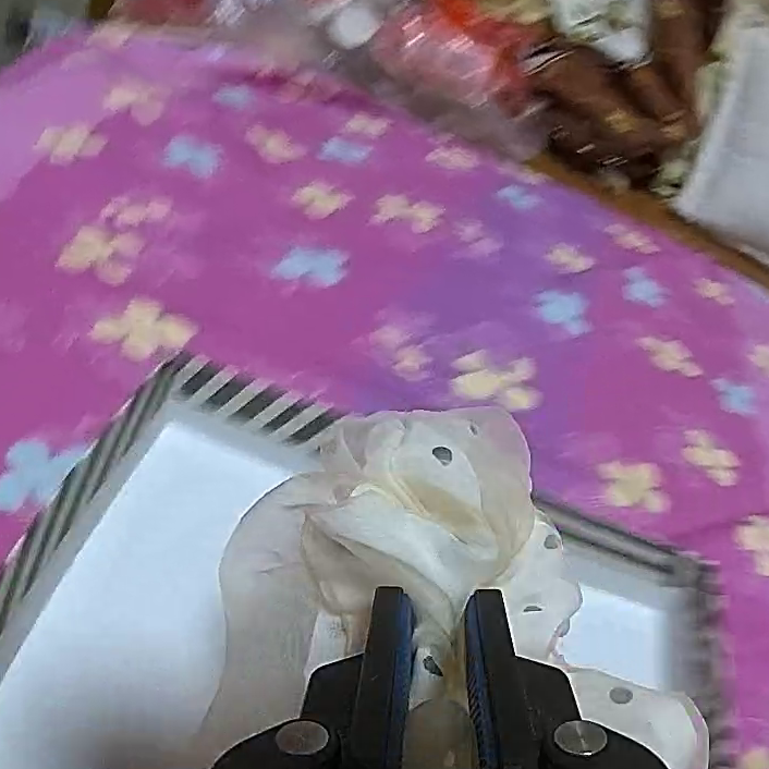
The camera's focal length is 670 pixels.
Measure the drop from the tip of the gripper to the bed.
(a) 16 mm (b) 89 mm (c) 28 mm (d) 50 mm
b
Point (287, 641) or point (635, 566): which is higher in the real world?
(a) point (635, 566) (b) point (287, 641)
b
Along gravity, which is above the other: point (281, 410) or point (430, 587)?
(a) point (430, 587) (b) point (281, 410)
a
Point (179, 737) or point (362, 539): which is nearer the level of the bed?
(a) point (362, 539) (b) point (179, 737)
b
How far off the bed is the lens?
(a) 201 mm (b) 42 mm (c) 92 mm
a
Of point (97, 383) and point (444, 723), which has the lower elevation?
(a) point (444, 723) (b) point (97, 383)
b
